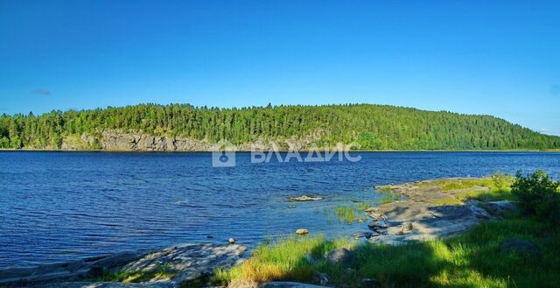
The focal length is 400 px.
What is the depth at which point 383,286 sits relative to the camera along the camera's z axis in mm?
11477

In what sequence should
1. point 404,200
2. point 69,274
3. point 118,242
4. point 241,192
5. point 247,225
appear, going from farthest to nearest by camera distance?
point 241,192 → point 404,200 → point 247,225 → point 118,242 → point 69,274

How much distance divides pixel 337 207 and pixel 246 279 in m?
27.5

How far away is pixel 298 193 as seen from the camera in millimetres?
51000

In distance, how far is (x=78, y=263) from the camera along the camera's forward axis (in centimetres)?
1933

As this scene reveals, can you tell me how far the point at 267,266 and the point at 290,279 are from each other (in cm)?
136

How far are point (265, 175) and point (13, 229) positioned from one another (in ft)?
174

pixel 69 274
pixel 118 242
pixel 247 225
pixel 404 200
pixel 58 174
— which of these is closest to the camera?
pixel 69 274

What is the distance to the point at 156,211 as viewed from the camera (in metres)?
37.4

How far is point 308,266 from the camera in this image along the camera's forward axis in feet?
45.0

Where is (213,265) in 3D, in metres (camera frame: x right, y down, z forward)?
(-2.96, 5.38, 17.75)

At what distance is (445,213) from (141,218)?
2383 centimetres

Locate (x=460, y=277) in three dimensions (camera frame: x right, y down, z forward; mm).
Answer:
(5096, 3775, 11312)

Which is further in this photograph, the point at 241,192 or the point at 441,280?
the point at 241,192

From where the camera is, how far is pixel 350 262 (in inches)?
576

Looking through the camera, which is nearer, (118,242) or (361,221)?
(118,242)

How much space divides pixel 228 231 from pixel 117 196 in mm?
24799

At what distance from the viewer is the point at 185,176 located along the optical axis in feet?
255

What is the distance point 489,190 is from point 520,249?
27742mm

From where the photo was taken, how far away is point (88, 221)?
3216cm

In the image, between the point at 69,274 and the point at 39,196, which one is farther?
the point at 39,196

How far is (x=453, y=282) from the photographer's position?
10.9 meters

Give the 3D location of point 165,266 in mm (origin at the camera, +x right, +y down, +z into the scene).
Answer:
(-5093, 5464, 17891)
